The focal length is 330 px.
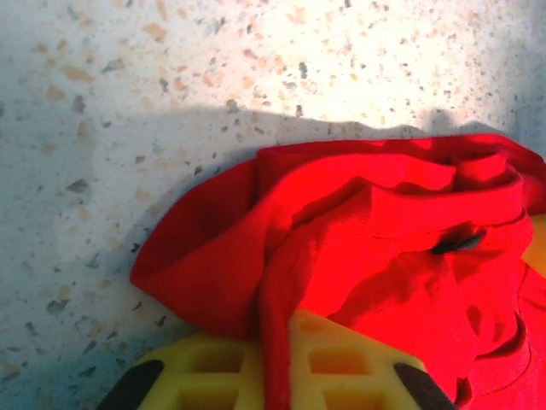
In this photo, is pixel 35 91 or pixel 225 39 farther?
pixel 225 39

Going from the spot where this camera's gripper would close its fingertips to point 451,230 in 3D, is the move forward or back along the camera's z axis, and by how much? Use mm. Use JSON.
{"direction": "forward", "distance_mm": 32}

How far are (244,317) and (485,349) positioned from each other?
0.457ft

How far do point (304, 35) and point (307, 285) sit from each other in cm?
7.0

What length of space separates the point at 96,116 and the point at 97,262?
2.9 centimetres

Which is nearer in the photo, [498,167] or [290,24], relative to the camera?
[290,24]

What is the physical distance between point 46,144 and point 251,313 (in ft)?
0.17

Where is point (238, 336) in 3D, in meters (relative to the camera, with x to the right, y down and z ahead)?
(-0.008, 0.029, 0.073)

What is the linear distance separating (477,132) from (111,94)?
0.17 m

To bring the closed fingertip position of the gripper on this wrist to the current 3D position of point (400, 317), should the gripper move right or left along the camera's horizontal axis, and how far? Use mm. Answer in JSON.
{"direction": "right", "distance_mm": 42}

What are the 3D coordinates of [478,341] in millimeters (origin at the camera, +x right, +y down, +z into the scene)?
(91, 60, 145)

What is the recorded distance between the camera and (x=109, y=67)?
0.07 metres

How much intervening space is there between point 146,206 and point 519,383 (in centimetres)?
21.2

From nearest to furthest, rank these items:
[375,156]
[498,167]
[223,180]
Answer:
[223,180] < [375,156] < [498,167]

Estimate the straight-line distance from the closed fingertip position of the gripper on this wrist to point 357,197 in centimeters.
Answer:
4.4

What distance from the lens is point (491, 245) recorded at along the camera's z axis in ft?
0.45

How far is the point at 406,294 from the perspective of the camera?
11.4 cm

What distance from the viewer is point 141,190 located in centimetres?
7.2

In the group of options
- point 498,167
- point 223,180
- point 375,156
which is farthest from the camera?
point 498,167

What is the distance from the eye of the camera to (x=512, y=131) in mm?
196

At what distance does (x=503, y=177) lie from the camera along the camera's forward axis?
13.3 centimetres

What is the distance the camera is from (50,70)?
0.06 m

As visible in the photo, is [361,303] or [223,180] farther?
[361,303]

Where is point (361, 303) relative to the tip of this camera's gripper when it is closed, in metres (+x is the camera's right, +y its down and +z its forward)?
(0.027, -0.002, 0.014)

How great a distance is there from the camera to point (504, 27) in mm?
177

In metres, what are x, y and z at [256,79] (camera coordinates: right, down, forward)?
(-0.004, -0.033, 0.087)

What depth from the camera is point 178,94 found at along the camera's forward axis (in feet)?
0.24
